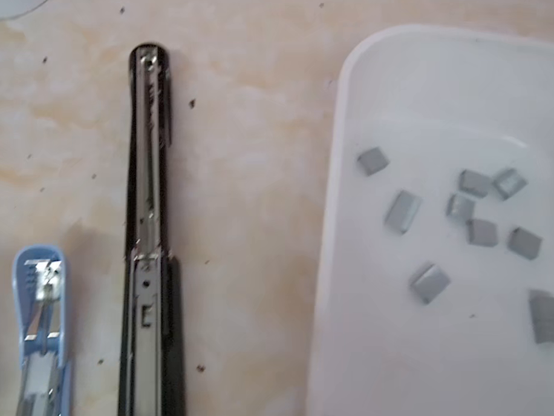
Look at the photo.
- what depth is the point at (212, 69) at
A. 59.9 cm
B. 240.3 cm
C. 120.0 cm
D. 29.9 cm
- D
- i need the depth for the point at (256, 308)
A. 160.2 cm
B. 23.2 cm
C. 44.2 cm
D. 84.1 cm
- B
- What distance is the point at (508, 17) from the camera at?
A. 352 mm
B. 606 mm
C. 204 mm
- A
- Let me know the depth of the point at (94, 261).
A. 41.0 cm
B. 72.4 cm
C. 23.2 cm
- C
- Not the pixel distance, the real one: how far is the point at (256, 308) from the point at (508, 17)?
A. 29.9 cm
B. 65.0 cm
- A
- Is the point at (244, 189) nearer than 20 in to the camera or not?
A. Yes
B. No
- A
